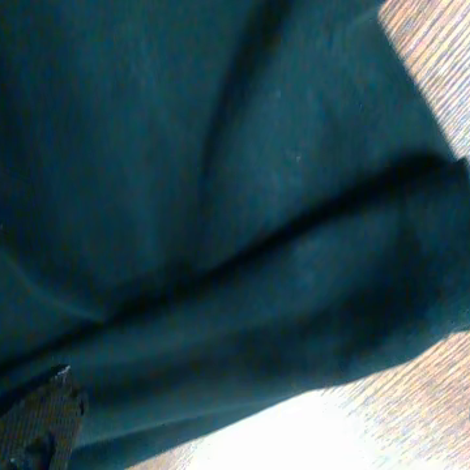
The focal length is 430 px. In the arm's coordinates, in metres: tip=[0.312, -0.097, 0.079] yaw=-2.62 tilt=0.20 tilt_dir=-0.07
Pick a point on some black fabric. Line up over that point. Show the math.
Black fabric: pixel (178, 213)
Going straight down, the gripper lands at: (313, 254)
Gap right in the picture ≈ -0.059 m
Gap up in the picture ≈ 0.014 m
Picture right, in the arm's axes = (cos(yaw), sin(yaw)) = (cos(-2.62), sin(-2.62)) = (-0.867, -0.498)
Picture up, in the arm's axes = (-sin(yaw), cos(yaw)) = (0.498, -0.867)
Move = gap right * picture right + gap up * picture up = -0.059 * (-0.867, -0.498) + 0.014 * (0.498, -0.867) = (0.058, 0.017) m
Goal = tip + move = (0.312, -0.097) + (0.058, 0.017) = (0.370, -0.080) m
Distance to move = sqrt(0.058^2 + 0.017^2) = 0.060 m
Lined up before moving (within 0.02 m)? 0.060 >= 0.02, so no
